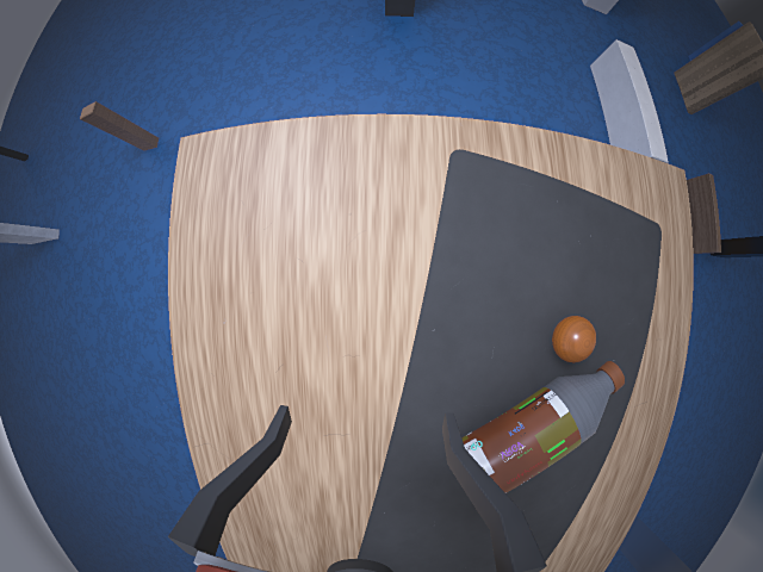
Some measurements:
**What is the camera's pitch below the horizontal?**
88°

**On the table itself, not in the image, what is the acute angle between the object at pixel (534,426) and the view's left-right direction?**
30°

